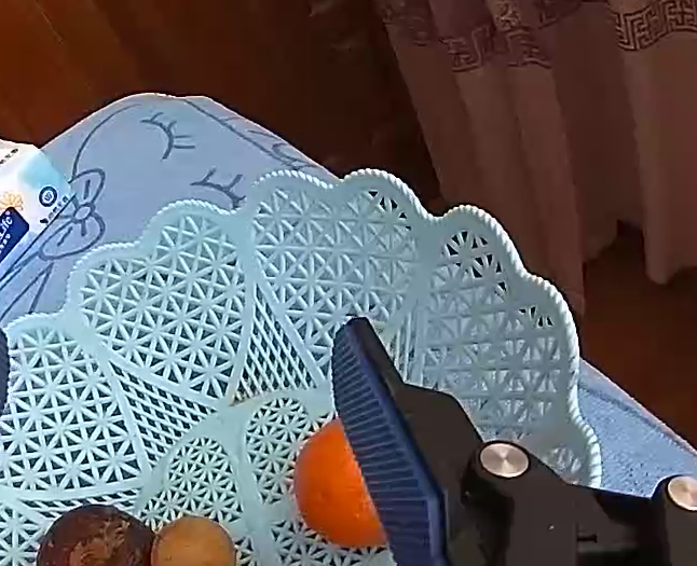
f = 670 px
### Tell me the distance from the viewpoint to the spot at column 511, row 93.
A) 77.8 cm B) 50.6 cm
A)

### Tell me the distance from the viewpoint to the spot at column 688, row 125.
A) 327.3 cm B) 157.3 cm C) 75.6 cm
C)

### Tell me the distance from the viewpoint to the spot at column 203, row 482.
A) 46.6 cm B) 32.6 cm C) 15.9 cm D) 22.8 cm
D)

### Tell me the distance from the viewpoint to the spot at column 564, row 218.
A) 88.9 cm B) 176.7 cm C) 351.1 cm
A)

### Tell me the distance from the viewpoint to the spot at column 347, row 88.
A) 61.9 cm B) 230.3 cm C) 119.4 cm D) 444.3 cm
C)

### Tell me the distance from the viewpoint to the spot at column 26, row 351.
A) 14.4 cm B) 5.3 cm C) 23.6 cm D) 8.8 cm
C)

